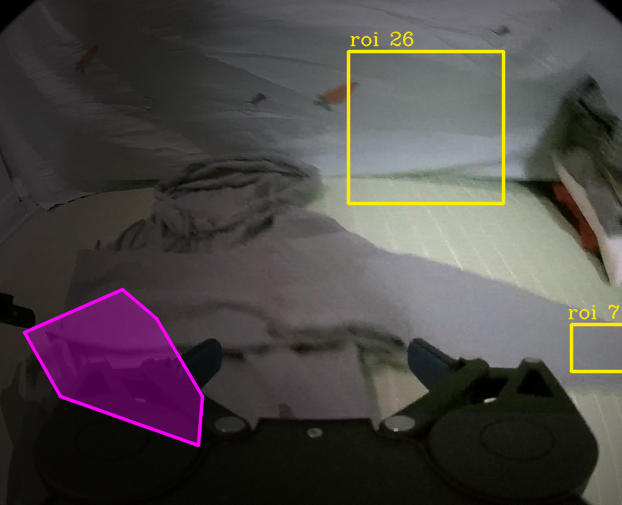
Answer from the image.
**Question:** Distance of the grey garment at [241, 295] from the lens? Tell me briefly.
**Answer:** Estimated at 26.3 centimeters.

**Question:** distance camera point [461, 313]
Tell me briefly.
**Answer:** About 26.2 centimeters.

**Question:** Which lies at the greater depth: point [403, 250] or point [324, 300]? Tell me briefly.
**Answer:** That's point [403, 250].

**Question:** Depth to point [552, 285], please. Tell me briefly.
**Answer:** Roughly 28.9 centimeters.

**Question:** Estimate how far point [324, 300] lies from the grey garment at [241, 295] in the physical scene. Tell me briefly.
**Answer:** ~7.7 centimeters

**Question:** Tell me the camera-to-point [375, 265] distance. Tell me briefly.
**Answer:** The camera is 31.4 centimeters from point [375, 265].

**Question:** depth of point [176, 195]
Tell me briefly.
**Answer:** Point [176, 195] sits about 42.4 centimeters away.

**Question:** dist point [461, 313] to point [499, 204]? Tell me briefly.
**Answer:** About 30.1 centimeters, straight-line.

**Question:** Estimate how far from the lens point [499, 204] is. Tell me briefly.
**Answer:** Somewhere near 43.9 centimeters.

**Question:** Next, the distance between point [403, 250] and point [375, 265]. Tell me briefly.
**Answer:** Roughly 4.9 centimeters in a straight line.

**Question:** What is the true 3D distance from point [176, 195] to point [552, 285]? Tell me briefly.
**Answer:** About 57.5 centimeters apart.

